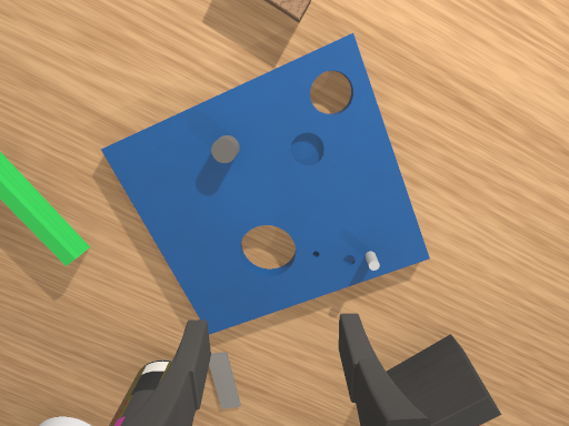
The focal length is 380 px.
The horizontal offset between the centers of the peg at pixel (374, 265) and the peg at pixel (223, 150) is 5.6 inches.
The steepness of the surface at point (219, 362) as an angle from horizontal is 0°.
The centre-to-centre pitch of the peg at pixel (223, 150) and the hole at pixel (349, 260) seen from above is 5.3 inches.
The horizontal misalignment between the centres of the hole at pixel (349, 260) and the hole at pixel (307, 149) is 3.9 inches.
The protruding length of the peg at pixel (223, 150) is 0.6 inches.
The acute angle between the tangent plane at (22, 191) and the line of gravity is 0°.
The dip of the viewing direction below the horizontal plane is 70°.
